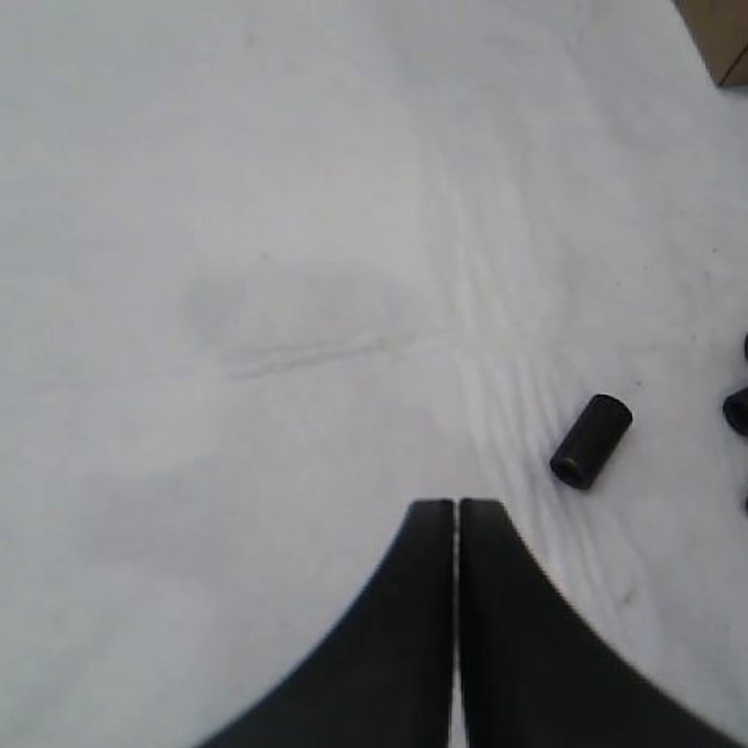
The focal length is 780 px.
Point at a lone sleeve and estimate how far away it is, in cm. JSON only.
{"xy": [591, 442], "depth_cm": 28.5}
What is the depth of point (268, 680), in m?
0.246
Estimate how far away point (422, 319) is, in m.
0.308
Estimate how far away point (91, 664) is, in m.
0.238
